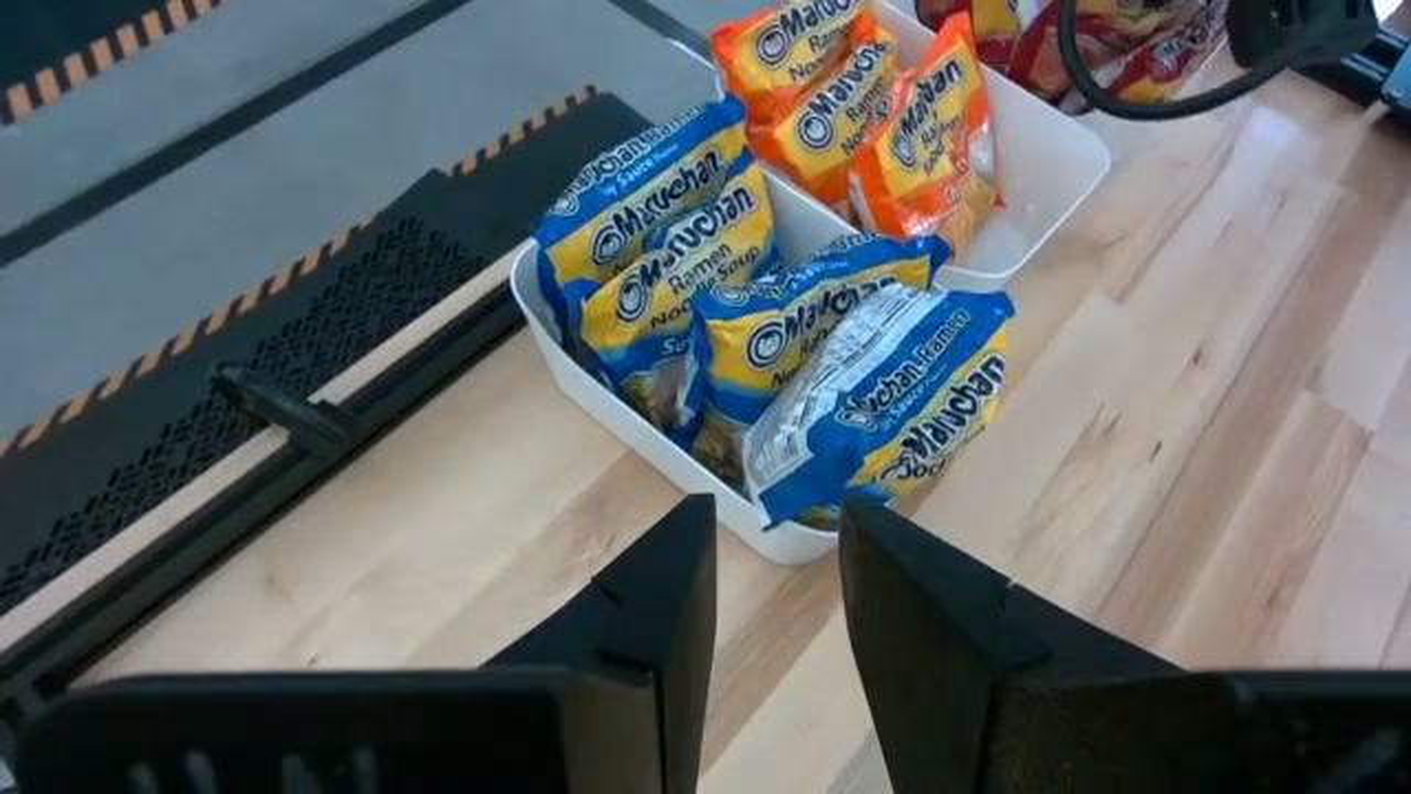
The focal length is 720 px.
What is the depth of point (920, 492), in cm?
37.9
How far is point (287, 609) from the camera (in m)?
0.326
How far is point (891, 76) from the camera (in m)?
0.403
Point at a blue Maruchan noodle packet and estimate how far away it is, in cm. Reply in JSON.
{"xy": [889, 398], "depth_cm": 27.9}
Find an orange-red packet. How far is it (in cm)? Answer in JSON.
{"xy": [922, 184], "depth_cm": 36.9}
